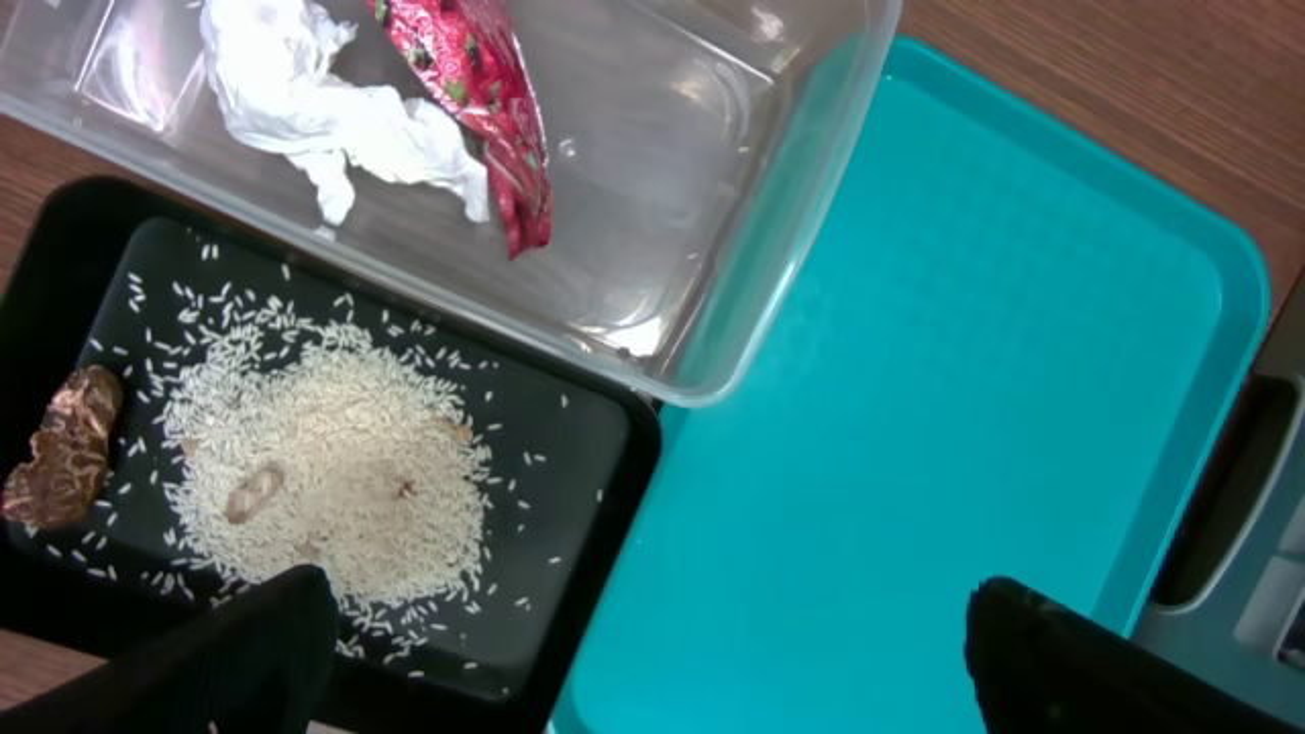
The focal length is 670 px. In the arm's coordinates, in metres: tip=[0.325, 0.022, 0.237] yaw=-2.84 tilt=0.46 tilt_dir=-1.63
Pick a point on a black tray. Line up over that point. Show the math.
Black tray: pixel (102, 235)
Going straight down, the gripper lands at: (571, 420)
Offset right in the image ≈ -0.205 m
Offset up in the image ≈ 0.084 m
Image right, in the arm's axes = (cos(yaw), sin(yaw)) = (cos(-2.84), sin(-2.84)) = (-0.955, -0.297)
Image up, in the arm's axes = (-sin(yaw), cos(yaw)) = (0.297, -0.955)
Move = offset right × image right + offset up × image up = -0.205 × (-0.955, -0.297) + 0.084 × (0.297, -0.955) = (0.221, -0.019) m
Target = tip + move = (0.325, 0.022) + (0.221, -0.019) = (0.546, 0.003) m
Distance to move = √(0.221² + (-0.019)²) = 0.222 m
Lined up before moving (within 0.02 m)? 0.222 ≥ 0.02, so no
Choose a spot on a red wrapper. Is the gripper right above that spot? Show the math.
Red wrapper: pixel (451, 33)
Going straight down, the gripper lands at: (571, 420)
Offset right in the image ≈ -0.054 m
Offset up in the image ≈ 0.171 m
Image right, in the arm's axes = (cos(yaw), sin(yaw)) = (cos(-2.84), sin(-2.84)) = (-0.955, -0.297)
Image up, in the arm's axes = (-sin(yaw), cos(yaw)) = (0.297, -0.955)
Move = offset right × image right + offset up × image up = -0.054 × (-0.955, -0.297) + 0.171 × (0.297, -0.955) = (0.102, -0.147) m
Target = tip + move = (0.325, 0.022) + (0.102, -0.147) = (0.427, -0.125) m
Distance to move = √(0.102² + (-0.147)²) = 0.179 m
Lined up (within 0.02 m)? 0.179 ≥ 0.02, so no
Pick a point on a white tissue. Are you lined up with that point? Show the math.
White tissue: pixel (333, 123)
Going straight down, the gripper lands at: (571, 420)
Offset right in the image ≈ -0.103 m
Offset up in the image ≈ 0.130 m
Image right, in the arm's axes = (cos(yaw), sin(yaw)) = (cos(-2.84), sin(-2.84)) = (-0.955, -0.297)
Image up, in the arm's axes = (-sin(yaw), cos(yaw)) = (0.297, -0.955)
Move = offset right × image right + offset up × image up = -0.103 × (-0.955, -0.297) + 0.130 × (0.297, -0.955) = (0.137, -0.094) m
Target = tip + move = (0.325, 0.022) + (0.137, -0.094) = (0.462, -0.072) m
Distance to move = √(0.137² + (-0.094)²) = 0.166 m
Lined up (within 0.02 m)? 0.166 ≥ 0.02, so no
